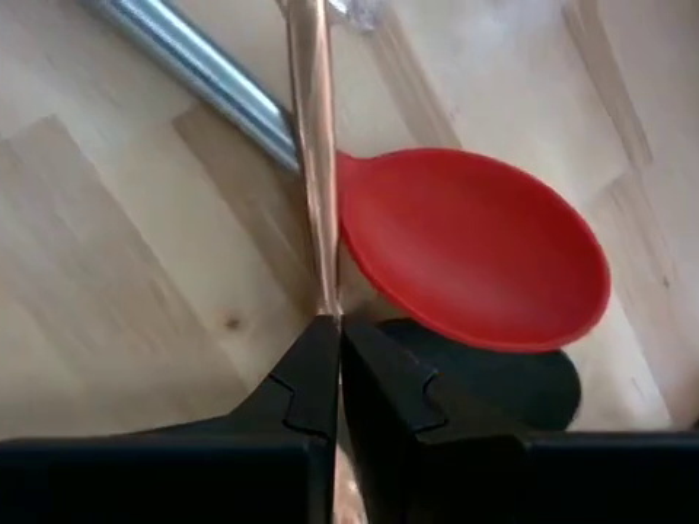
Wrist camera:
[request] Say the depth of the thin copper-coloured rod at (324, 291). Give it in centimeters.
[reply] The camera is 18.1 centimetres from the thin copper-coloured rod at (324, 291).
[request] what depth is the spot at pixel (168, 408) at
Give it in centimeters.
[reply] Estimated at 16.6 centimetres.
[request] Find the depth of the spot at pixel (291, 272). Give it in centimeters.
[reply] The spot at pixel (291, 272) sits about 18.2 centimetres away.
[request] Given the spot at pixel (35, 249) and the spot at pixel (208, 403), return the one closer to the camera.
[reply] The spot at pixel (35, 249), by the look of it.
[request] Find the depth of the spot at pixel (549, 115). Give it in centimeters.
[reply] The spot at pixel (549, 115) sits about 22.8 centimetres away.
